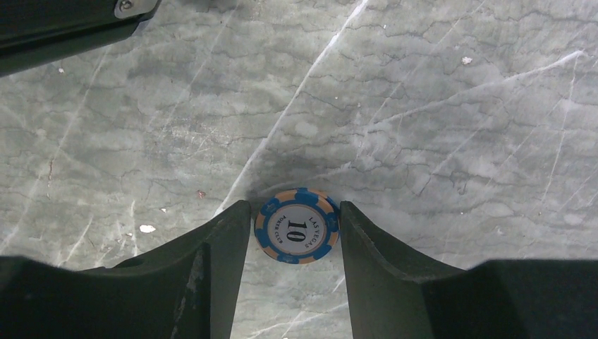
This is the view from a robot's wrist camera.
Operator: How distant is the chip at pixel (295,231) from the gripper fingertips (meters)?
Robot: The gap is 0.012 m.
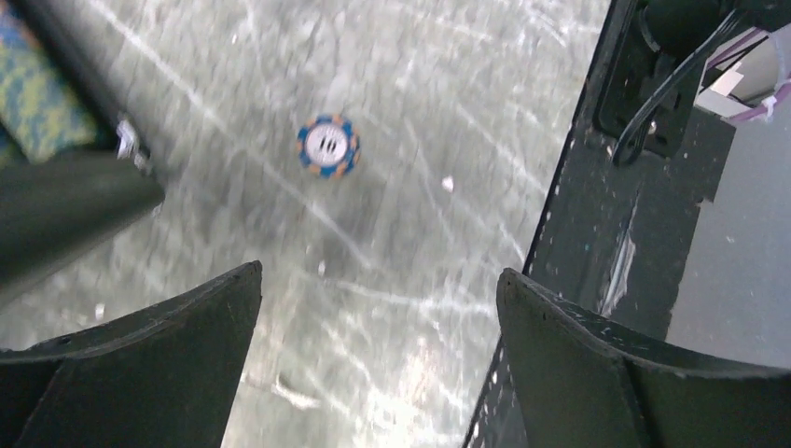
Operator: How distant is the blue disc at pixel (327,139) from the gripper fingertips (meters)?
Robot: The gap is 0.150 m.
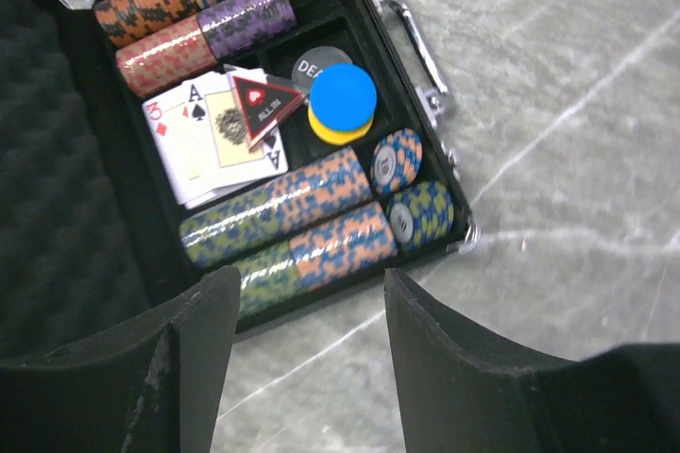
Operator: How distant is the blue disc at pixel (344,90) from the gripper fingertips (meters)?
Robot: The gap is 0.196 m.
